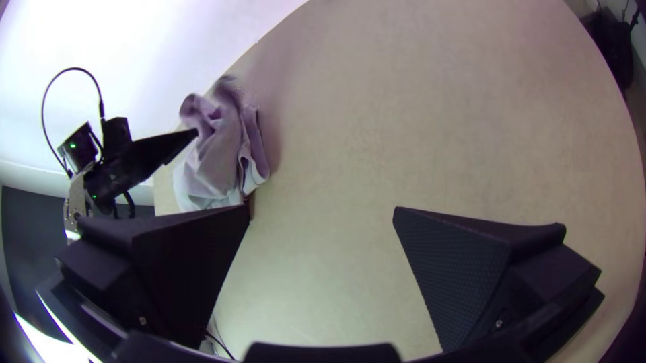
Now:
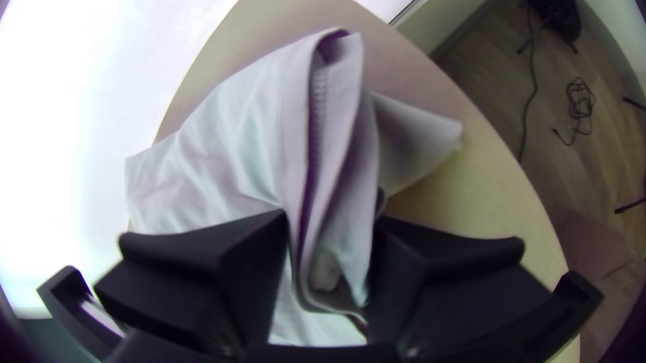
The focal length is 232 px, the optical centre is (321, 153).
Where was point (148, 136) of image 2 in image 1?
out of view
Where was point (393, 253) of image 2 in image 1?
on the gripper
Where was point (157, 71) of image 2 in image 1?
out of view
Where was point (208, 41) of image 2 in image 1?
out of view
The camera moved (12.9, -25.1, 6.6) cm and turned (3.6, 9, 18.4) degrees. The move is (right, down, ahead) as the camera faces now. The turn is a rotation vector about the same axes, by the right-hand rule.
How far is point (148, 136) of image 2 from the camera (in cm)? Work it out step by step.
Match in image 1: out of view, so can't triangulate
Estimated depth ≈ 28.7 cm
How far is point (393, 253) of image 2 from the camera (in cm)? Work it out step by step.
Match in image 1: it moves with the camera, so can't triangulate
Estimated depth ≈ 6.0 cm
